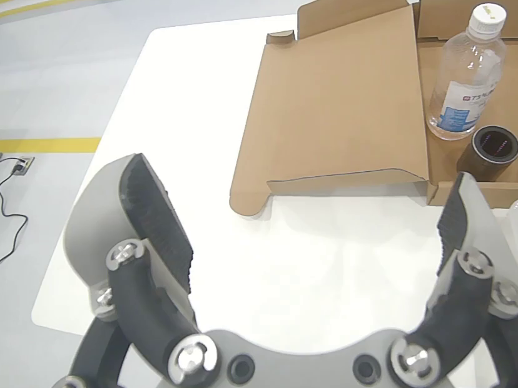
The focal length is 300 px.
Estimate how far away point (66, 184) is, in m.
1.515
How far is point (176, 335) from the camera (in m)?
0.067
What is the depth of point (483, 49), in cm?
29.8
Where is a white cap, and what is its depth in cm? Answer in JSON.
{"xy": [488, 17], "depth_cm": 27.1}
